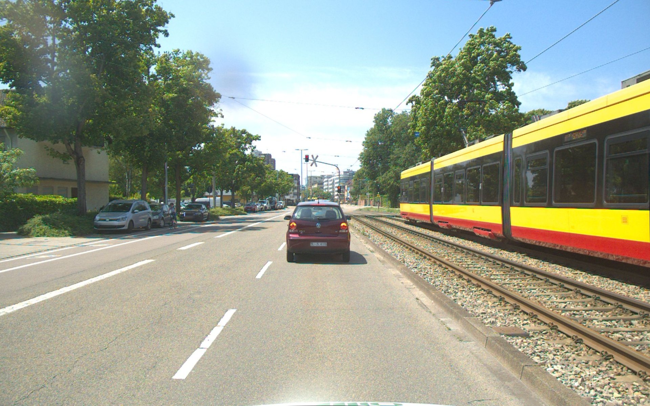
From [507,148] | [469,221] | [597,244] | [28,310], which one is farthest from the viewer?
[469,221]

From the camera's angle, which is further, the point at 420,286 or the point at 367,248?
the point at 367,248

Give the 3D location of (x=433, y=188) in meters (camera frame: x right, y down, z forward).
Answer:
(5.07, -0.52, 27.00)

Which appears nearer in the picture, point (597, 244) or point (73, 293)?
point (73, 293)

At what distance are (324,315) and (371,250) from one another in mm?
9757

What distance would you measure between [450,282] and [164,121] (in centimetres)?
3539

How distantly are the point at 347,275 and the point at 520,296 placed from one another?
3673 millimetres

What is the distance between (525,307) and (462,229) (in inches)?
612

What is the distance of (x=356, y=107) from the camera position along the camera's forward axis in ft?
87.5

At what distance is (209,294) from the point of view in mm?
8886

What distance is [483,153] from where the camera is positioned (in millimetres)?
18621

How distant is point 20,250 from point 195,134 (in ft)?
80.7

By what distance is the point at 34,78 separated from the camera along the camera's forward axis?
91.6ft

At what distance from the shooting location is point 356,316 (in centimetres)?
734

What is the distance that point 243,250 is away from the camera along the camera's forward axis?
16.5 m

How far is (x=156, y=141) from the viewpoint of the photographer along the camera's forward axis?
40782 mm

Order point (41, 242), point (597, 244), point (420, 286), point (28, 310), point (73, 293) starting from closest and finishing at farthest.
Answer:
point (28, 310) < point (73, 293) < point (420, 286) < point (597, 244) < point (41, 242)

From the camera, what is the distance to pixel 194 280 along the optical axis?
34.1 ft

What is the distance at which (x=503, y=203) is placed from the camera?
53.3 feet

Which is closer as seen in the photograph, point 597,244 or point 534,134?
point 597,244

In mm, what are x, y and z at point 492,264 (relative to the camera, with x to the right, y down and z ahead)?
(4060, 1531, 13669)

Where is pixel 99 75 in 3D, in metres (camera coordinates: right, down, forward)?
(-13.44, -6.89, 31.80)

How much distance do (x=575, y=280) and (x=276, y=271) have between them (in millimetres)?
5985
